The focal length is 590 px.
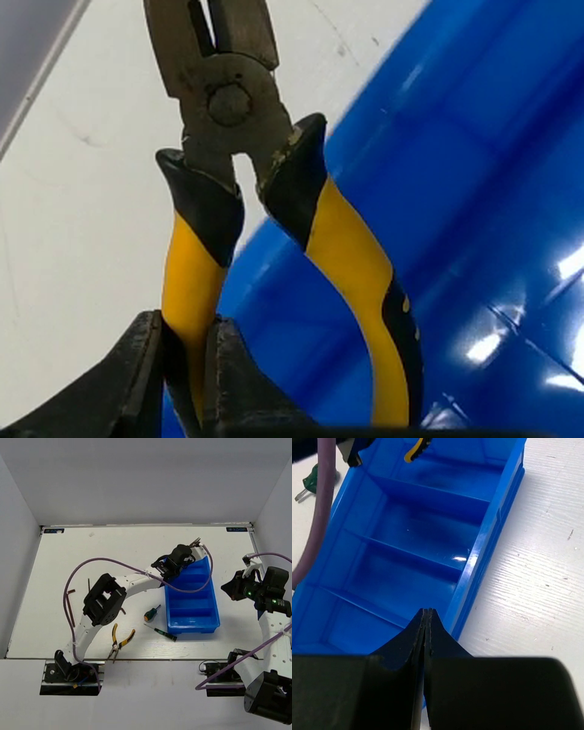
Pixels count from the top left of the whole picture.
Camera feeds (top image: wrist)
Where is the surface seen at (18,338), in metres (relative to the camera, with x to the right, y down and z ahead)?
(-0.169, 0.074, 0.346)

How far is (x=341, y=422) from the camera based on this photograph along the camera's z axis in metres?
0.23

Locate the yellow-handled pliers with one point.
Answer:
(223, 91)

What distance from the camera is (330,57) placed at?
264 millimetres

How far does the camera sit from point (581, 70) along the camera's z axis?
20.4 cm

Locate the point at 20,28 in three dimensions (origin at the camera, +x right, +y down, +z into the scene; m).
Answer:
(-0.181, -0.128, 0.382)

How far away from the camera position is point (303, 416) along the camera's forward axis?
82 millimetres

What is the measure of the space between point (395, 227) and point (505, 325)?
4.9 centimetres

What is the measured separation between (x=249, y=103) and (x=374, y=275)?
4.5 centimetres

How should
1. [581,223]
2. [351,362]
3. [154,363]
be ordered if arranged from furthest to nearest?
1. [351,362]
2. [581,223]
3. [154,363]

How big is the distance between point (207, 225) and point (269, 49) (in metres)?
0.04

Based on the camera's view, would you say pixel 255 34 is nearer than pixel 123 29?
Yes

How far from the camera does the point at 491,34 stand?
0.17m

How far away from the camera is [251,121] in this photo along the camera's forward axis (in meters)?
0.11

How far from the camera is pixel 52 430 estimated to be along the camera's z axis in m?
0.07

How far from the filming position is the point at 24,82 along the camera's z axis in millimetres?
405

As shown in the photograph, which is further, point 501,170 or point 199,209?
point 501,170

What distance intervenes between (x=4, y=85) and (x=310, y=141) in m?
0.36
